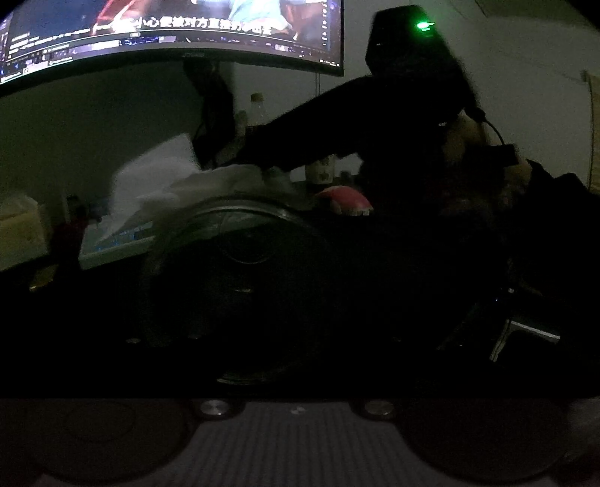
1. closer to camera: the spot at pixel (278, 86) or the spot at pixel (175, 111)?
The spot at pixel (175, 111)
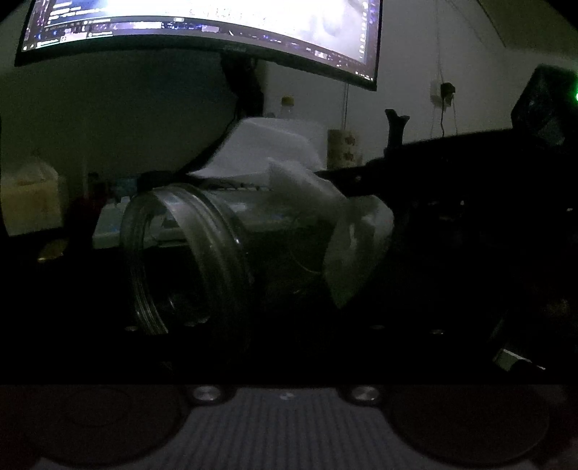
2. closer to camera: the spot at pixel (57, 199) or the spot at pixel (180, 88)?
The spot at pixel (57, 199)
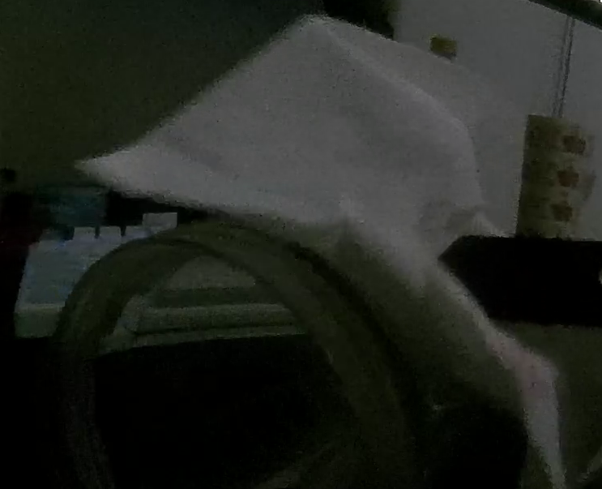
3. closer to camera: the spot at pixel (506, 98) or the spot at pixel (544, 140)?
The spot at pixel (544, 140)
